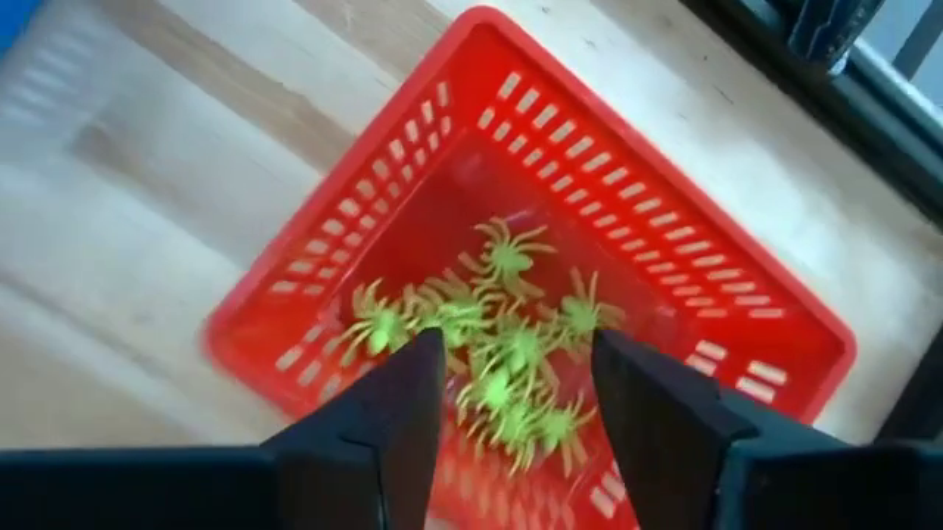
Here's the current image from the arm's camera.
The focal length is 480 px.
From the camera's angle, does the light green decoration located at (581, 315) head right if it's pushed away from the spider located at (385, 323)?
yes

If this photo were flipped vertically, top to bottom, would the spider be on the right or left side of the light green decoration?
left

